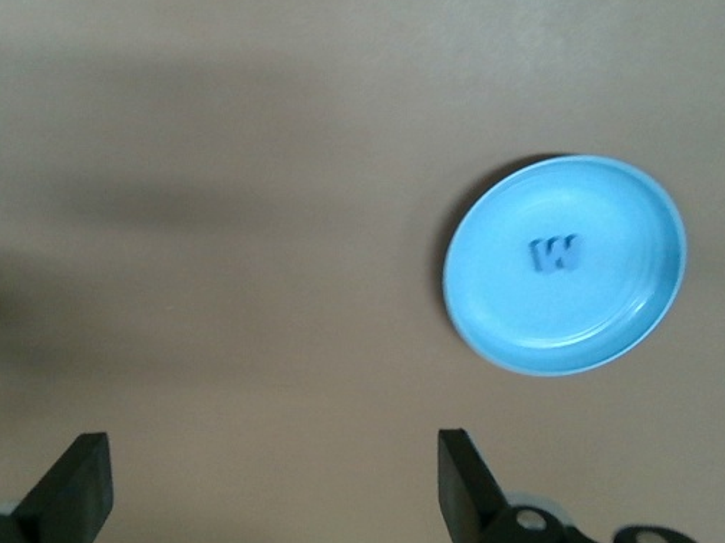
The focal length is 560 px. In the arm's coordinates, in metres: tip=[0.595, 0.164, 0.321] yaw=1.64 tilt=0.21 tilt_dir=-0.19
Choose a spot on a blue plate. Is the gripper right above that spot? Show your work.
Blue plate: at (566, 259)
Going straight down, the gripper lands at: (316, 188)
Error right in the image ≈ 0.212 m
Error up in the image ≈ -0.060 m
Image right, in the arm's axes = (cos(yaw), sin(yaw)) = (cos(1.64), sin(1.64)) = (-0.069, 0.998)
Image up, in the arm's axes = (-sin(yaw), cos(yaw)) = (-0.998, -0.069)
Move = error right * image right + error up * image up = 0.212 * (-0.069, 0.998) + (-0.060) * (-0.998, -0.069) = (0.045, 0.216) m
New position = tip + move = (0.595, 0.164) + (0.045, 0.216) = (0.640, 0.380) m
Length of the move = sqrt(0.045^2 + 0.216^2) = 0.221 m
Lined up (within 0.02 m)? 0.221 >= 0.02, so no
